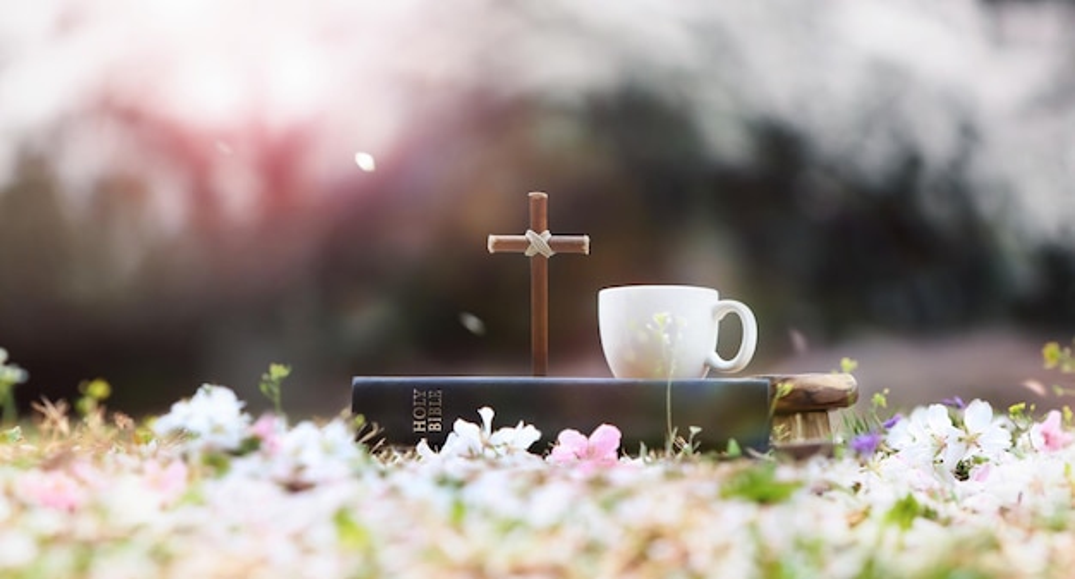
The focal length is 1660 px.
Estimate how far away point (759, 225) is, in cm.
113.8
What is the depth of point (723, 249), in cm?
113.3
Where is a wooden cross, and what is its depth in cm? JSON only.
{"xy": [540, 270], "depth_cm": 97.2}
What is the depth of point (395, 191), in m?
1.134
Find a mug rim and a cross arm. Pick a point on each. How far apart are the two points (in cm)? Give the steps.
Mug rim: at (656, 287), depth: about 89.5 cm
Cross arm: at (526, 243), depth: about 97.1 cm
Difference in the image plane: about 7.5 cm
Depth difference = 97.1 - 89.5 = 7.6 cm
Straight-line distance = sqrt(difference in the image plane^2 + depth difference^2) = sqrt(7.5^2 + 7.6^2) = 10.7 cm
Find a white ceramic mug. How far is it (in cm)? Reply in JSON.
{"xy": [668, 330], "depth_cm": 89.6}
